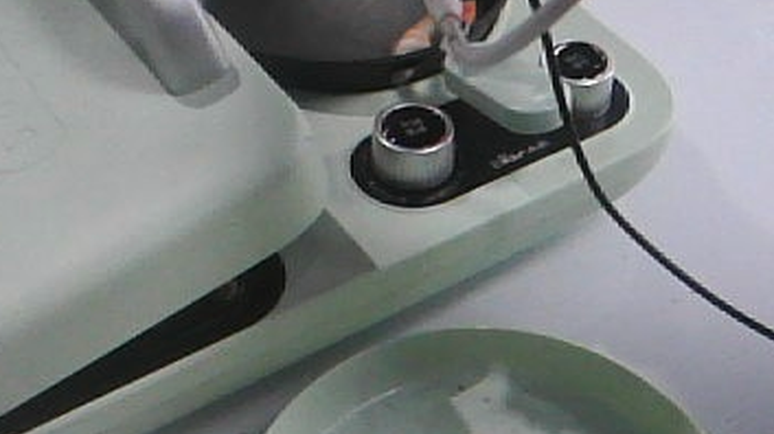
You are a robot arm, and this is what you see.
The true width of the silver knob seen at (x=413, y=134) is 3 centimetres.
From the look of it, the green plate seen at (x=444, y=432) is 42 centimetres from the camera.
